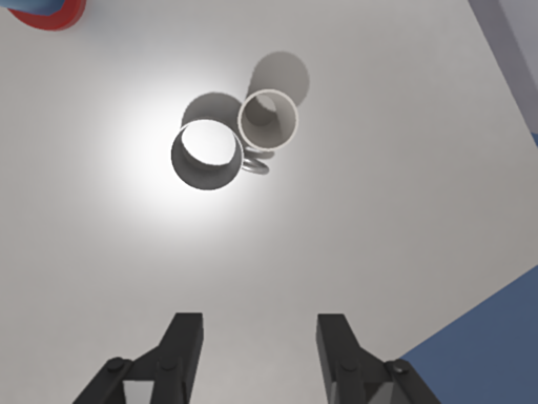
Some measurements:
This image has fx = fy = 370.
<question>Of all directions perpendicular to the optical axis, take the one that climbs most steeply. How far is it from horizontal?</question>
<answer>22°</answer>
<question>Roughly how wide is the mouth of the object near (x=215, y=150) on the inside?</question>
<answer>86 mm</answer>
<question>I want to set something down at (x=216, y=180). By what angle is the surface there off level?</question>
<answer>86°</answer>
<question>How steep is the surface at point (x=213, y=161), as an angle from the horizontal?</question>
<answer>0°</answer>
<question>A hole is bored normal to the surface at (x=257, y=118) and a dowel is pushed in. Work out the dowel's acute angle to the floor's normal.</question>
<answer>1°</answer>
